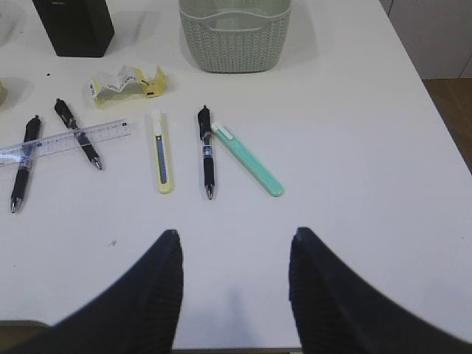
the mint-green pen separation from fingertips (centimeters) ... 31.5
